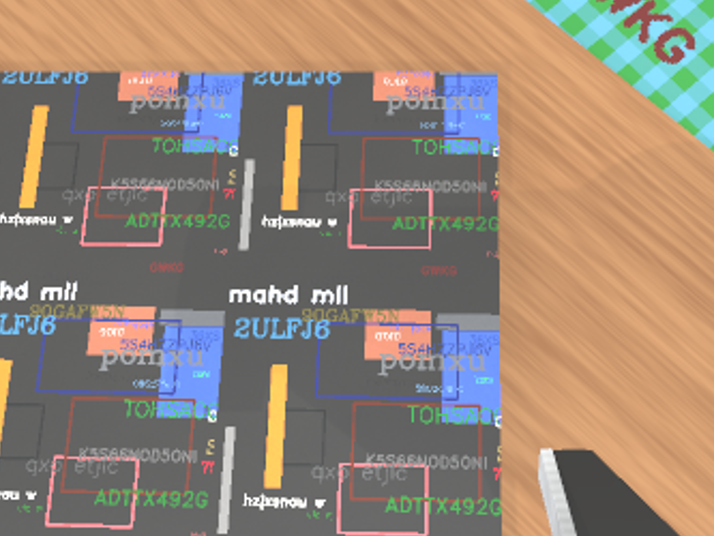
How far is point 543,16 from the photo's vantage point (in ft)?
0.801

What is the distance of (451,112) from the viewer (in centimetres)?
22.5

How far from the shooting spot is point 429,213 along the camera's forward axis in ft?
0.715

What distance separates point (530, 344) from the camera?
0.723 feet

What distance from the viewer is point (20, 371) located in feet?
0.710

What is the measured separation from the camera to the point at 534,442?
0.214 meters

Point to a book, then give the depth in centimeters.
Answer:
(202, 436), 20.8 centimeters

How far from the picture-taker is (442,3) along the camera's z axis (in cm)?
24.8

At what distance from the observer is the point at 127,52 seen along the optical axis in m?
0.252

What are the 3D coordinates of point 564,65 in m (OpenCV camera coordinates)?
(0.058, -0.056, 0.240)
